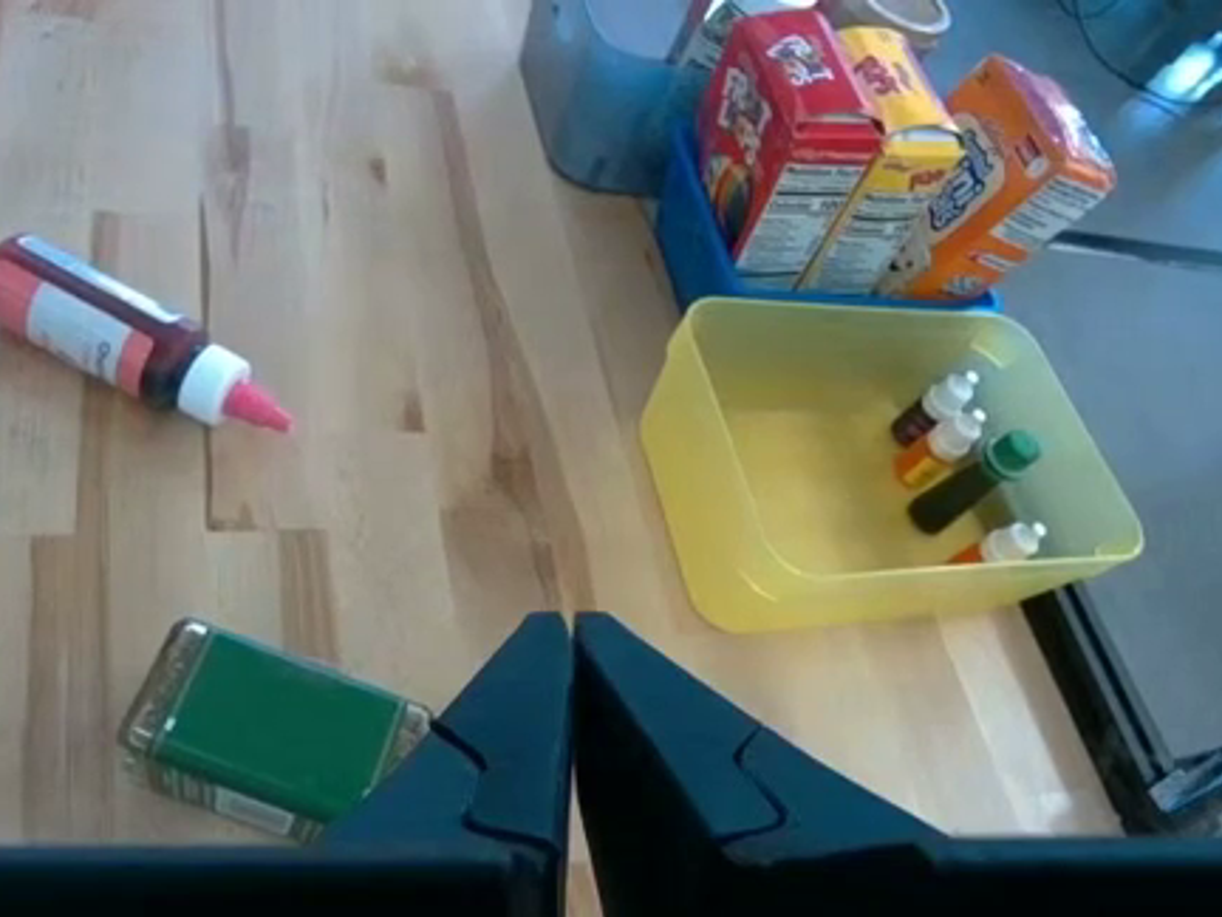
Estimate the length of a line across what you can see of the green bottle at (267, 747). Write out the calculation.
Physical size ~ 4.7 cm
Edges: (240, 818), (301, 660)
Size in pixels = sqrt((301 - 240)**2 + (818 - 660)**2) = 169 px
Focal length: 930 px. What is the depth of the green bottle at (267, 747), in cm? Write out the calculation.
Depth = focal length * physical size / size in pixels = 930 * 4.7 / 169 = 25.9 cm
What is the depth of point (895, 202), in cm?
38.0
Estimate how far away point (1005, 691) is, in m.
0.396
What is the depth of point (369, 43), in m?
0.498
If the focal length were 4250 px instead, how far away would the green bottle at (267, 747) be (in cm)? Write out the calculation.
Depth = focal length * physical size / size in pixels = 4250 * 4.7 / 169 = 118.2 cm
